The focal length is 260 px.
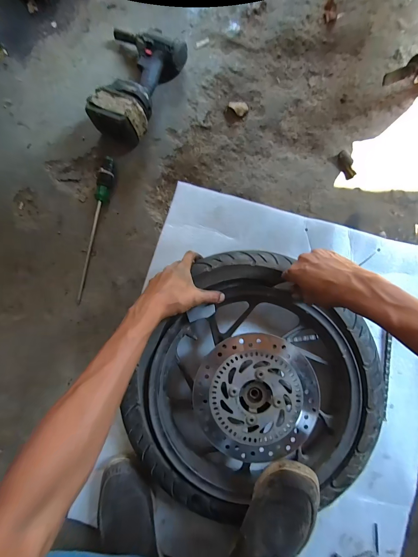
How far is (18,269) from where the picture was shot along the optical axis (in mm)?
617

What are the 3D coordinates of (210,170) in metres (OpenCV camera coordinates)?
(0.004, -0.260, 0.633)

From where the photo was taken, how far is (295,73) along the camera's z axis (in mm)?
674

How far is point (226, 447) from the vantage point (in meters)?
0.451

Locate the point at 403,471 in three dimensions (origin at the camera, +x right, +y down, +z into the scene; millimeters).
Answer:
(377, 375, 510)

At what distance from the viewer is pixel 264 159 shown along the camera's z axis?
63.4 cm

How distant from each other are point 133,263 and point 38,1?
764 millimetres

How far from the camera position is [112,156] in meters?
0.628

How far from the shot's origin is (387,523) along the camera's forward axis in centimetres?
50.5

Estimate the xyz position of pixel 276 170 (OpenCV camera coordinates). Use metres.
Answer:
(0.161, -0.258, 0.631)

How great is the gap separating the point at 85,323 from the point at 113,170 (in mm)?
358

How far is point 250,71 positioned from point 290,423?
31.33 inches

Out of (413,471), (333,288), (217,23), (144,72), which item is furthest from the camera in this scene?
(217,23)

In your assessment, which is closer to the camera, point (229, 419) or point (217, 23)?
point (229, 419)

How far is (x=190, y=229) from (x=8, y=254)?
0.433m

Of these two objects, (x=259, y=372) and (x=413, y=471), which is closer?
(x=259, y=372)

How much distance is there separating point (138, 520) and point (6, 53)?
111.5cm

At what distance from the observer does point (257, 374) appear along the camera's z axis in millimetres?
457

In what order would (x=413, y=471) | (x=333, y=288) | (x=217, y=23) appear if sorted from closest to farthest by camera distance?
(x=333, y=288) < (x=413, y=471) < (x=217, y=23)

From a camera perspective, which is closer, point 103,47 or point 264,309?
point 264,309

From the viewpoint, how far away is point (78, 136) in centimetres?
65.1

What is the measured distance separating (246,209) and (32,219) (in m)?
0.511

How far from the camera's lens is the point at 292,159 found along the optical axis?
63.8 centimetres
